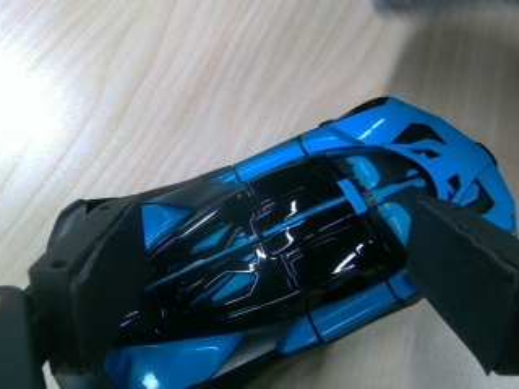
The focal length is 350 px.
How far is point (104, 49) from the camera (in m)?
0.18
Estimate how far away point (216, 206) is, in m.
0.10
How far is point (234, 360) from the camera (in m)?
0.08
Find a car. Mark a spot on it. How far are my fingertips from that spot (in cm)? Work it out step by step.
Where the fingertips would meet: at (271, 218), depth: about 11.4 cm
Car: at (276, 235), depth: about 9.1 cm
Forward = object depth - fingertip depth = 9.1 - 11.4 = -2.3 cm
Right of the fingertips: about -0.1 cm
Down from the fingertips: about 0.3 cm
Total distance = sqrt(forward^2 + right^2 + down^2) = sqrt((-2.3)^2 + (-0.1)^2 + 0.3^2) = 2.3 cm
